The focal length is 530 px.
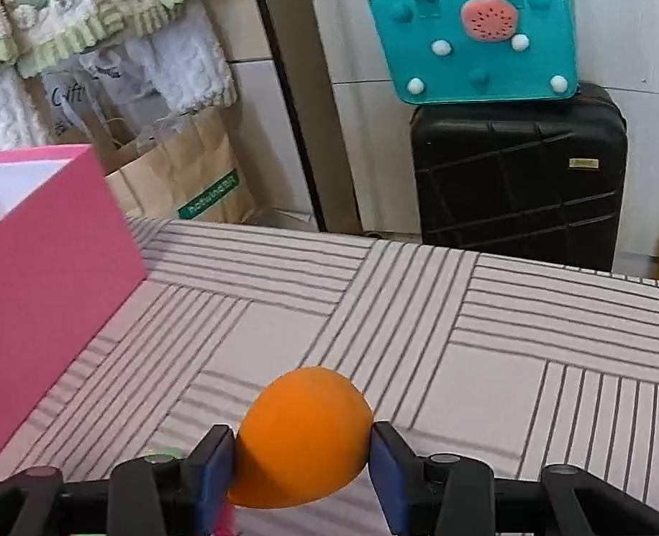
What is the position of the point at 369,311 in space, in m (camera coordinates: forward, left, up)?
(0.308, -0.023, -0.025)

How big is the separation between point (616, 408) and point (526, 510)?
6.79 inches

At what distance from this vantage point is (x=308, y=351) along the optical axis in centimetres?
29.2

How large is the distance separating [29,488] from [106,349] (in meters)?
0.261

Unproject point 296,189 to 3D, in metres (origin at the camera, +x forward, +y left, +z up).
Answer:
(1.416, 0.085, 0.207)

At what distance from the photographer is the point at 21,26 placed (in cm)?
77.6

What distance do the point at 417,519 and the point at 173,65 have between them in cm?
123.6

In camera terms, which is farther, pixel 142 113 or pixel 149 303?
pixel 142 113

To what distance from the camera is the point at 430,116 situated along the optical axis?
813 millimetres

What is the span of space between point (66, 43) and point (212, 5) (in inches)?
16.14

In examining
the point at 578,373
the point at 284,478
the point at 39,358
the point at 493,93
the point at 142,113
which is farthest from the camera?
the point at 142,113

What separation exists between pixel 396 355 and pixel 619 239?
3.128ft

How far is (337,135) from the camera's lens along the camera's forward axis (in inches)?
50.29

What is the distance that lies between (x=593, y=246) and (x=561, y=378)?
65.8cm

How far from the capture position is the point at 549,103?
0.764 metres

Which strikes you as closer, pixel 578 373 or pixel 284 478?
pixel 284 478

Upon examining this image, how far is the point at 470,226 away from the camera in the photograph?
2.866 feet

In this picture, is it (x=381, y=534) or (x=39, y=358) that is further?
(x=39, y=358)

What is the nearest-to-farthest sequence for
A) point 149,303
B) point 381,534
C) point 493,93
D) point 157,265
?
point 381,534
point 149,303
point 157,265
point 493,93

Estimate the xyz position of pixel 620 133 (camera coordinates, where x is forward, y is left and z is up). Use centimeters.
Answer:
(70.4, -43.6, 20.9)

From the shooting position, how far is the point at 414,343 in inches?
11.13

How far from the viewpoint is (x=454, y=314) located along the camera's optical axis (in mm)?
294

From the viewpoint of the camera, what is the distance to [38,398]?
295 millimetres
